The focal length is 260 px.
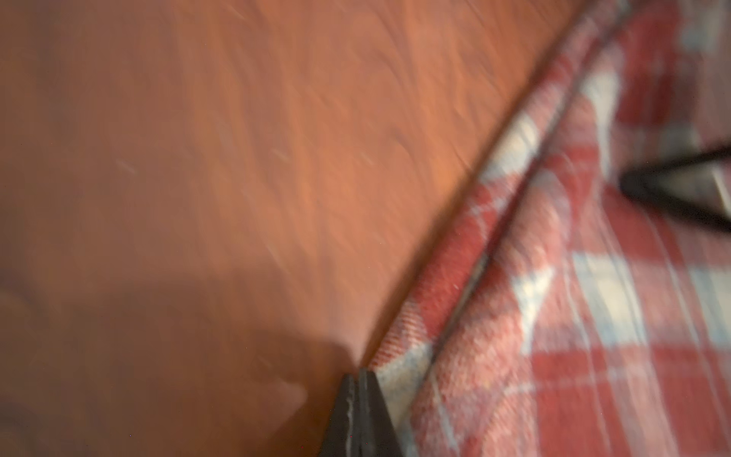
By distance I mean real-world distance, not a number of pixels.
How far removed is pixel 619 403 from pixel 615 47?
0.209 meters

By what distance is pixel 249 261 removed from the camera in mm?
91

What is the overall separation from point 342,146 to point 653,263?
0.195 meters

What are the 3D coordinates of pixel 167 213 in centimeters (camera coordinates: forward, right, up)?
(8.4, -6.3, 0.7)

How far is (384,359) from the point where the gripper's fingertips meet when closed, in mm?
11

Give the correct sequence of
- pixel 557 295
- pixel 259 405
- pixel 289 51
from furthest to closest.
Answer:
pixel 557 295
pixel 289 51
pixel 259 405

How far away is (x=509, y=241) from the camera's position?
0.122 metres

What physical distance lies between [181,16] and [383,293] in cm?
12.3

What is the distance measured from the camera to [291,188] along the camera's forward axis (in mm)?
99

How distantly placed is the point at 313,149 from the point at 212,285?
6.0 centimetres

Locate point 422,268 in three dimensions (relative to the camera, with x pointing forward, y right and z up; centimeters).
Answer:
(11.5, 2.8, -1.4)

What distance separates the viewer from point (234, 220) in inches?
3.57

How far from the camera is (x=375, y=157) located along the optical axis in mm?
114

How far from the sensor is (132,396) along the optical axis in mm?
75

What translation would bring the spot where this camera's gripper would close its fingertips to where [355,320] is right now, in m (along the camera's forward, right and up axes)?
(0.006, -0.002, 0.019)

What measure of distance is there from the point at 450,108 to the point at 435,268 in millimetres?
80

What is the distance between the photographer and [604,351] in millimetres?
133

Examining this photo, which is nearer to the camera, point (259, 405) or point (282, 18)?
point (259, 405)

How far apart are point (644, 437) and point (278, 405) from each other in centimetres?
18.4

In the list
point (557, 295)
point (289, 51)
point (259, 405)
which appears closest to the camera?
point (259, 405)

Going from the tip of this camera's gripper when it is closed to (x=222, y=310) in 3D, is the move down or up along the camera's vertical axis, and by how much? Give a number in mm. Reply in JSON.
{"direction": "up", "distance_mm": 27}

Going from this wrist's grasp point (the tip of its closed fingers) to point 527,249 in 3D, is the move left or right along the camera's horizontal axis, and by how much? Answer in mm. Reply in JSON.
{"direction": "right", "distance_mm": 77}

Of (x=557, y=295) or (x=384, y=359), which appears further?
(x=557, y=295)

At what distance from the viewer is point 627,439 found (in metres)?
0.128

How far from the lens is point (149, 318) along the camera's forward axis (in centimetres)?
7.9

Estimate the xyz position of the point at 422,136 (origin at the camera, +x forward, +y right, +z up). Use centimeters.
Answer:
(12.5, 3.0, 4.5)

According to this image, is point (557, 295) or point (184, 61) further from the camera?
point (557, 295)
